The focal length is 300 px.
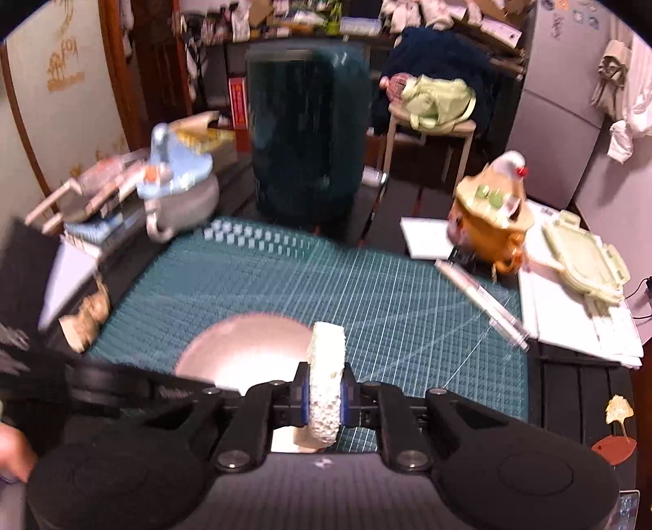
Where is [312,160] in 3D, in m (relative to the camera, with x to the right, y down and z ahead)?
(-0.012, -0.156, 0.318)

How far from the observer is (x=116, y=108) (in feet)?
4.109

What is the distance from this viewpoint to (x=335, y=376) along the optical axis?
0.372 feet

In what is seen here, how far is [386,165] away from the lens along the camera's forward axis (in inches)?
44.14

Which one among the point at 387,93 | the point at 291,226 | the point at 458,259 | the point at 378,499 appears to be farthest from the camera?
the point at 387,93

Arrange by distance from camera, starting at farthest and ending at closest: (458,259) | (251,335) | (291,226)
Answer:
(291,226) → (458,259) → (251,335)

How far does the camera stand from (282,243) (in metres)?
0.361

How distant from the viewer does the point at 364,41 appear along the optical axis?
3.992 feet

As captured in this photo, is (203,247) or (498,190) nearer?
(498,190)

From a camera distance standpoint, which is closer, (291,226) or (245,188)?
(291,226)

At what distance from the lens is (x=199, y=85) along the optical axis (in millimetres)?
1728

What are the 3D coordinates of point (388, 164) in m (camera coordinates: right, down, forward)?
(0.261, -0.540, 1.116)

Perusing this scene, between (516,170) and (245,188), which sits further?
(245,188)

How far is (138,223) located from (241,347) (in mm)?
314

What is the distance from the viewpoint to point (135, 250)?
1.168 feet

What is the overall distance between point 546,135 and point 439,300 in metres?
1.542

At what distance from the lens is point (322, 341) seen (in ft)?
0.415

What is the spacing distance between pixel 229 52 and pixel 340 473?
271.5 cm

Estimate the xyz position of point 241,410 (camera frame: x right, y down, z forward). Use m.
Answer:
(-0.022, 0.030, 0.076)

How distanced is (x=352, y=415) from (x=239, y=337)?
143mm

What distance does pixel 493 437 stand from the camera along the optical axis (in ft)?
0.186

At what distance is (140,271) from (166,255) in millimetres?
39

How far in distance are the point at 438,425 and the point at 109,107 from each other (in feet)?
6.874
